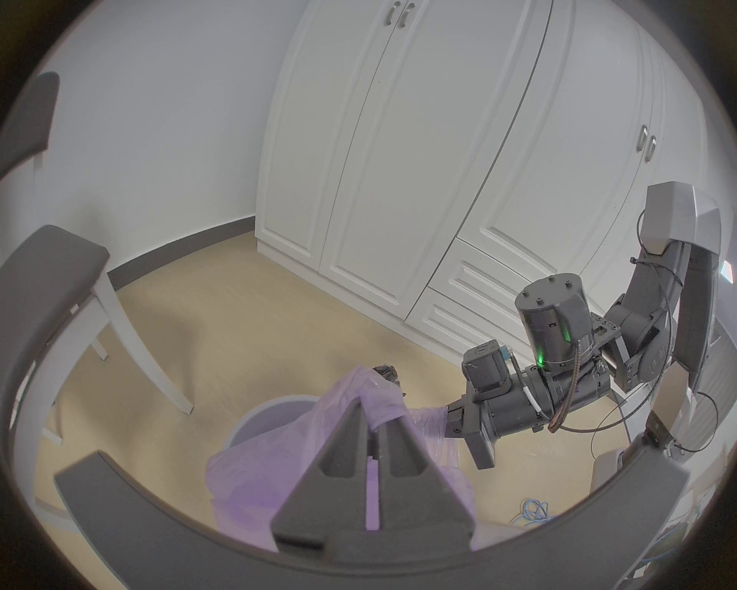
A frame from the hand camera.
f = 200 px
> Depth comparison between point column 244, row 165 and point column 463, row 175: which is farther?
Point column 244, row 165 is more distant.
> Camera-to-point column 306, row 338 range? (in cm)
Estimated at 65.1 centimetres.
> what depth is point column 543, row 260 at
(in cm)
Roughly 45.0 centimetres from the viewpoint.
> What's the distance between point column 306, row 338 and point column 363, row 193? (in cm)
~51.0 centimetres
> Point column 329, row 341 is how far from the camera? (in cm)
67.4 centimetres.
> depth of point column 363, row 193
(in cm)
About 57.7 centimetres from the camera.
